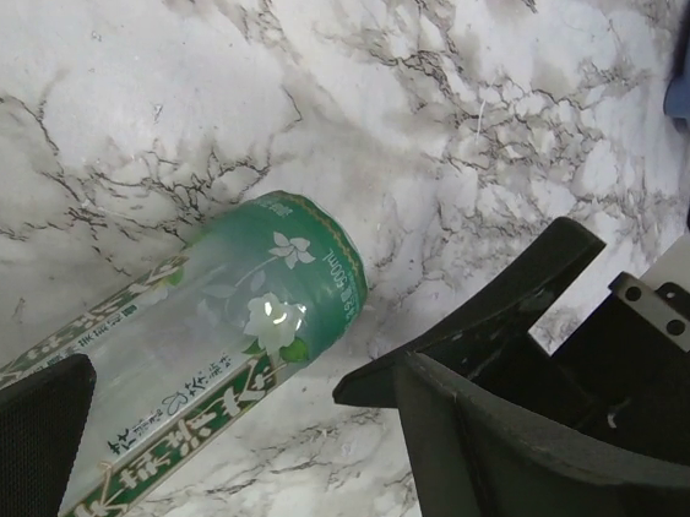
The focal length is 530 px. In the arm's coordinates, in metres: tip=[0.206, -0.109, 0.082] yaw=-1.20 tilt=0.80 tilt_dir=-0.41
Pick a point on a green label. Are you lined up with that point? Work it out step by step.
Green label: pixel (135, 477)
Going straight down, the gripper lands at: (207, 340)
Offset right in the image ~ -0.029 m
Offset up in the image ~ -0.034 m
Image right, in the arm's axes = (cos(yaw), sin(yaw)) = (cos(-1.20), sin(-1.20)) = (0.362, -0.932)
Image up, in the arm's axes = (-sin(yaw), cos(yaw)) = (0.932, 0.362)
Move = offset right * image right + offset up * image up = -0.029 * (0.362, -0.932) + (-0.034) * (0.932, 0.362) = (-0.042, 0.015) m
New position = tip + move = (0.206, -0.109) + (-0.042, 0.015) = (0.164, -0.094) m
Distance to move = sqrt((-0.042)**2 + 0.015**2) = 0.045 m
Lined up (within 0.02 m)? 0.045 >= 0.02, so no
